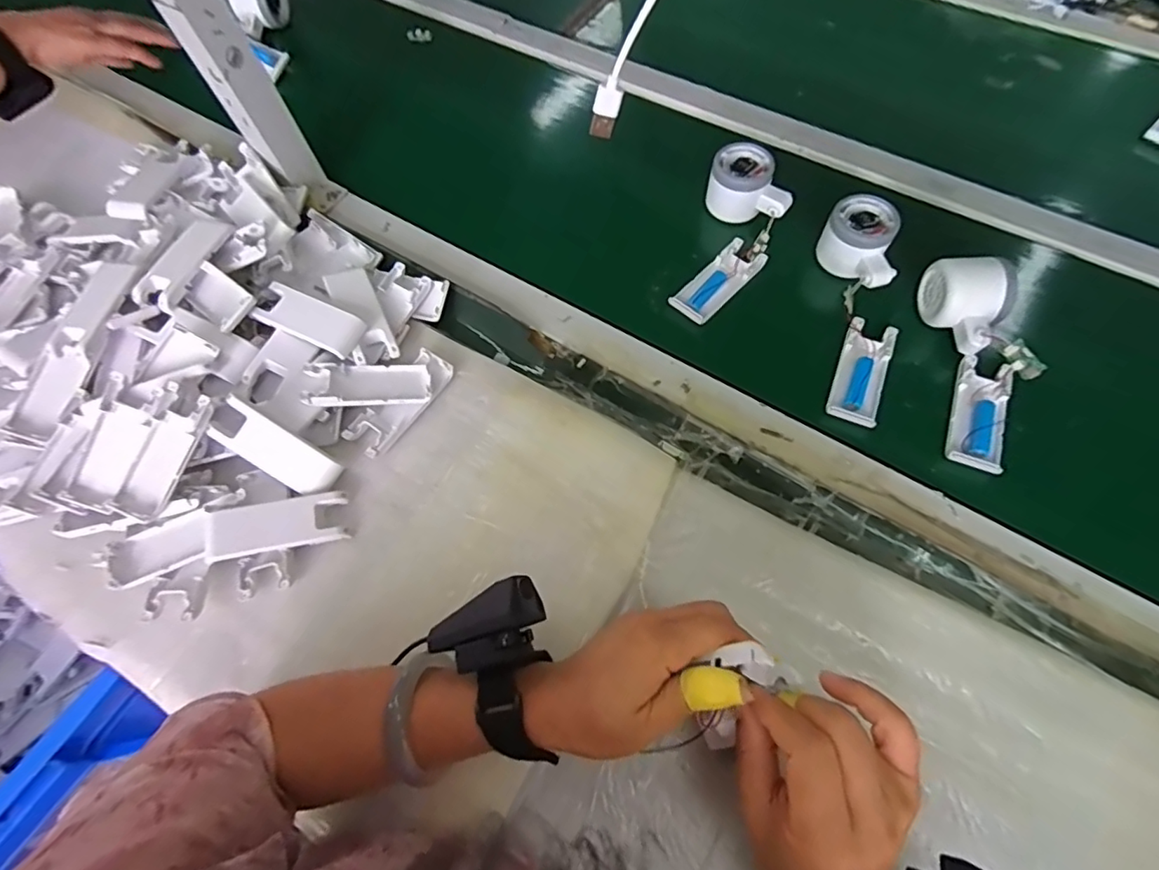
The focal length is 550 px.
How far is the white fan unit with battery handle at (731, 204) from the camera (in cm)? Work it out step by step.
Endpoints: (761, 146), (702, 324)
True size ≈ 18.6 cm
Size in the image = √((761 − 702)² + (324 − 146)²) = 188 px
Depth = focal length × true size / size in the image = 550 × 18.6 / 188 = 54.4 cm
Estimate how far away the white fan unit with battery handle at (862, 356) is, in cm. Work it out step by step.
Endpoints: (859, 193), (856, 424)
True size ≈ 20.6 cm
Size in the image = √((859 − 856)² + (424 − 193)²) = 231 px
Depth = focal length × true size / size in the image = 550 × 20.6 / 231 = 49.0 cm
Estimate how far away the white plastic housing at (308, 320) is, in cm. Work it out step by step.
Endpoints: (268, 289), (364, 332)
True size ≈ 9.2 cm
Size in the image = √((364 − 268)² + (332 − 289)²) = 105 px
Depth = focal length × true size / size in the image = 550 × 9.2 / 105 = 48.2 cm
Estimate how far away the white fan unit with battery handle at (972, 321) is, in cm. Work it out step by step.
Endpoints: (956, 258), (998, 475)
True size ≈ 18.5 cm
Size in the image = √((998 − 956)² + (475 − 258)²) = 221 px
Depth = focal length × true size / size in the image = 550 × 18.5 / 221 = 46.0 cm
